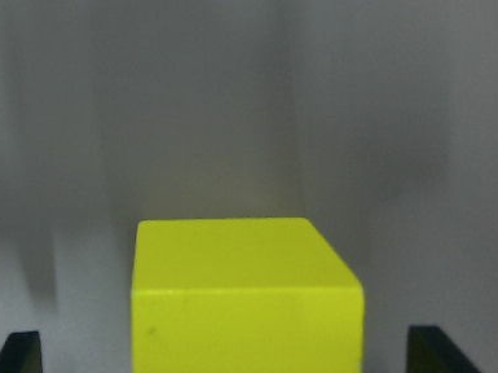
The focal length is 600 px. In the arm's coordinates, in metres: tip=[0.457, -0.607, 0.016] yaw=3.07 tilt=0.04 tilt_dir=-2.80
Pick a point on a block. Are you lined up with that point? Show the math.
Block: at (246, 314)
Spot straight below the gripper: (220, 342)
Offset right in the picture ≈ 0.003 m
Offset up in the picture ≈ 0.020 m
Picture right, in the arm's axes = (cos(yaw), sin(yaw)) = (cos(3.07), sin(3.07)) = (-0.997, 0.072)
Picture up, in the arm's axes = (-sin(yaw), cos(yaw)) = (-0.072, -0.997)
Move = offset right × picture right + offset up × picture up = 0.003 × (-0.997, 0.072) + 0.020 × (-0.072, -0.997) = (-0.004, -0.020) m
New position = tip + move = (0.457, -0.607) + (-0.004, -0.020) = (0.453, -0.627) m
Length of the move = √((-0.004)² + (-0.020)²) = 0.02040 m
Lined up (within 0.02 m)? 0.02040 ≥ 0.02, so no
